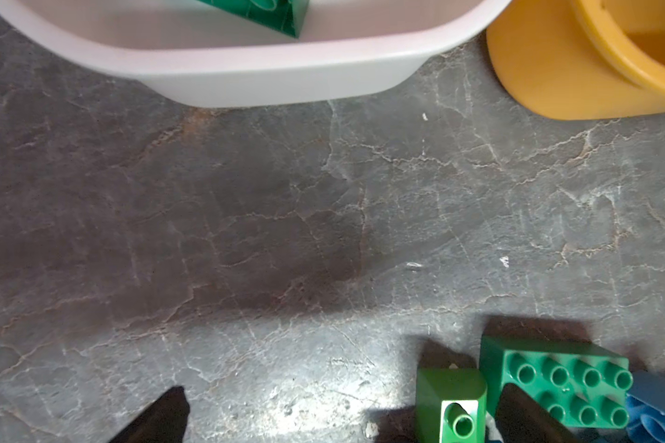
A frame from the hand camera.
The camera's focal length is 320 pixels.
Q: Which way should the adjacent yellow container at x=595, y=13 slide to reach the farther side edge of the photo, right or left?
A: left
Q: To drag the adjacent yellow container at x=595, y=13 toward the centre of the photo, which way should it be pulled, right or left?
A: left
